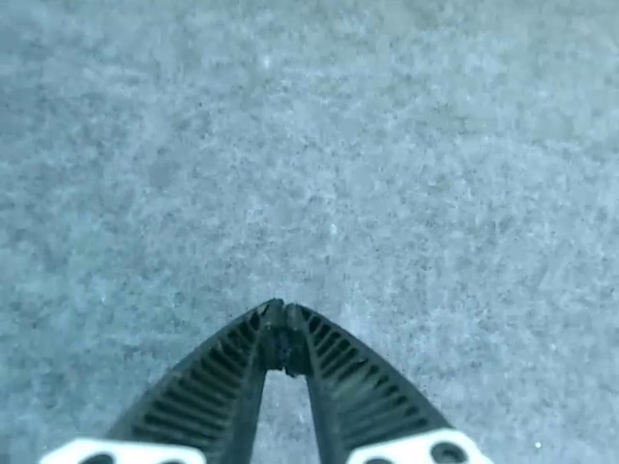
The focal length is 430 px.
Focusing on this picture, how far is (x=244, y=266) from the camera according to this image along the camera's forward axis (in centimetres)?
15.3

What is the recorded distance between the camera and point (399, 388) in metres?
0.092

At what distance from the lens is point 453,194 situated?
17.3cm

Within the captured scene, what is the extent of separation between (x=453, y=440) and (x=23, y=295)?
136mm

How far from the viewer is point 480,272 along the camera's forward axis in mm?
166

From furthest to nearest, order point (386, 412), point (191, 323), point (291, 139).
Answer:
point (291, 139) > point (191, 323) > point (386, 412)

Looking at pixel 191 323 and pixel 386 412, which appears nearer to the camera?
pixel 386 412

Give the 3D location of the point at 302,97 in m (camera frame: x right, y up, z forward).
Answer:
(-0.007, 0.055, 0.175)

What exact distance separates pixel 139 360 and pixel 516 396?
0.130 metres

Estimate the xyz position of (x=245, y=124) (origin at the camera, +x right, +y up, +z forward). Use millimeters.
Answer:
(-29, 42, 168)

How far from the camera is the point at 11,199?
0.149 meters

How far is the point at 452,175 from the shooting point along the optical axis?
0.175m

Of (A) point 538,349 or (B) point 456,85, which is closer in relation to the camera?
(A) point 538,349

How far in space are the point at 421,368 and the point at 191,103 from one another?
0.130 metres

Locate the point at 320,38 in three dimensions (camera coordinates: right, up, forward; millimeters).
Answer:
(0, 82, 185)

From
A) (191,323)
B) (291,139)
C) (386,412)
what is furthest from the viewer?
(291,139)

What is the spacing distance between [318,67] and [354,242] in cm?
7.6

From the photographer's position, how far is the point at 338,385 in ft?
0.307

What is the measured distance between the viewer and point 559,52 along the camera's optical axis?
0.660 ft

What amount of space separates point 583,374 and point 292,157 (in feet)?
0.444

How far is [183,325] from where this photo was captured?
14.6cm

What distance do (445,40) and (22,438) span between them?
0.709 ft
